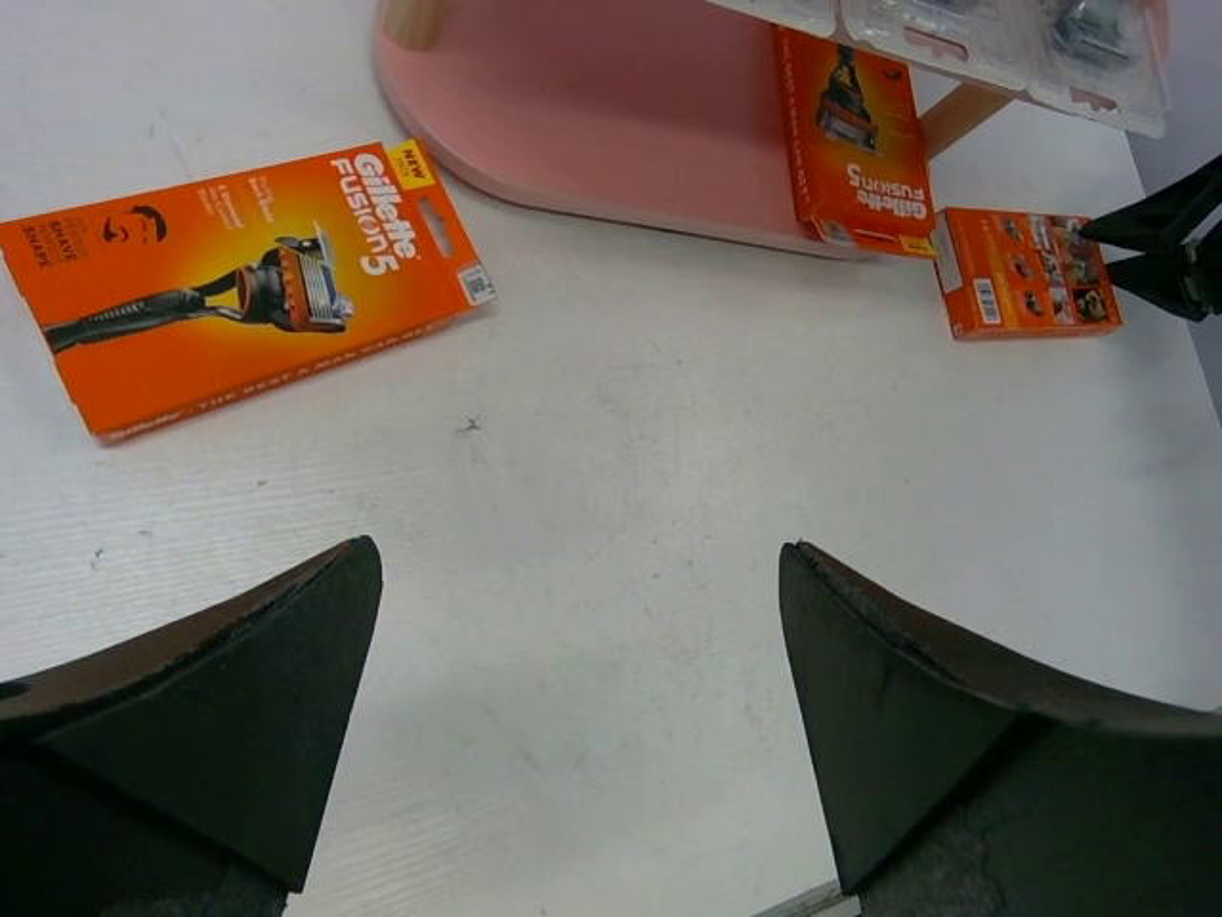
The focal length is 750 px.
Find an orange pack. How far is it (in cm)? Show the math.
Pixel: (180, 300)
Opposite edges: (45, 336), (449, 202)
Span in the image = sqrt((449 - 45)^2 + (336 - 202)^2) = 426 px
Real span ≈ 19.5 cm
Depth = focal length * real span / span in the image = 750 * 19.5 / 426 = 34.3 cm
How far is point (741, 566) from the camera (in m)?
0.452
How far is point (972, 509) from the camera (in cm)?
54.0
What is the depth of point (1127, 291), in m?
0.623
